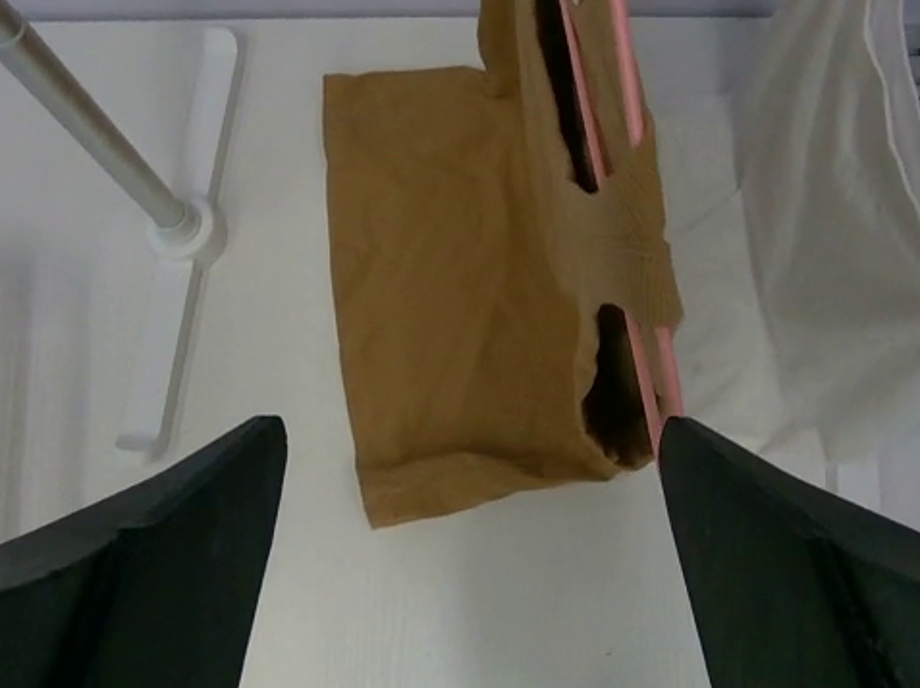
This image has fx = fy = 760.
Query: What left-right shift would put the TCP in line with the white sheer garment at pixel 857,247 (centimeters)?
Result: right 21.0
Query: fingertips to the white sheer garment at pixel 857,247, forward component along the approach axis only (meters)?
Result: 0.217
